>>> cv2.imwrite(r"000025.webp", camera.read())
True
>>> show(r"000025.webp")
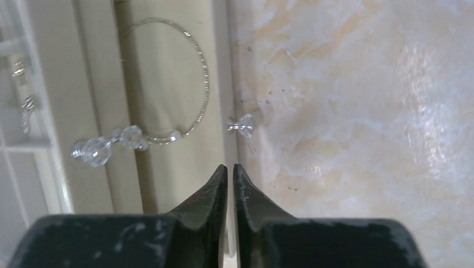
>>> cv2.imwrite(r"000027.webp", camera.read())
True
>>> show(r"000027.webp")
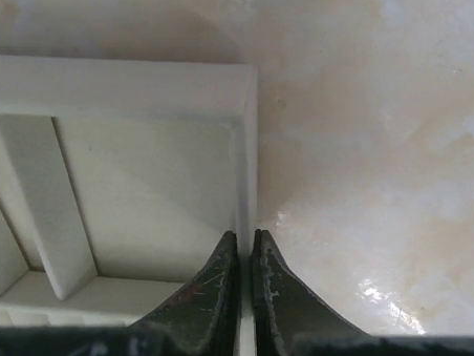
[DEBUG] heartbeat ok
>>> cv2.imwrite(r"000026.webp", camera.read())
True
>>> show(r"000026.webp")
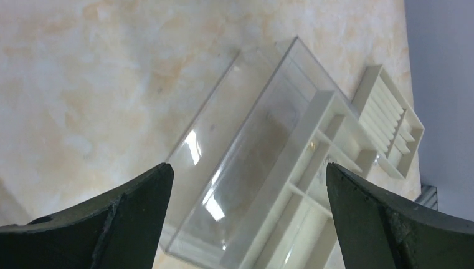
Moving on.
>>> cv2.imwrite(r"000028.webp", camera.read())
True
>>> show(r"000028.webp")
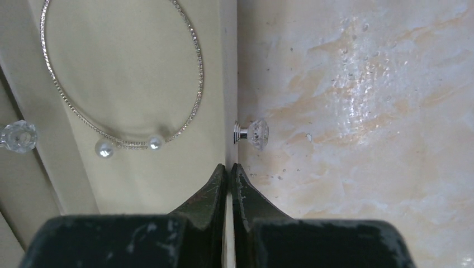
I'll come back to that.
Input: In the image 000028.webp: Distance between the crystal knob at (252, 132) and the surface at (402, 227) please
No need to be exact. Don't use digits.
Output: Fourteen centimetres.
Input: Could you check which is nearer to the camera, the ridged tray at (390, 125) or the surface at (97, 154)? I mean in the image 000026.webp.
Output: The surface at (97, 154).
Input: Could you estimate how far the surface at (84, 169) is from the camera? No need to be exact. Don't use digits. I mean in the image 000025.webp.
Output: Seventeen centimetres.
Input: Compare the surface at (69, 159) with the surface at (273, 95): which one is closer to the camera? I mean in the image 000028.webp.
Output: The surface at (273, 95).
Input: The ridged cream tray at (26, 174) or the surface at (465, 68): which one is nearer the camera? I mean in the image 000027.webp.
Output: The surface at (465, 68).
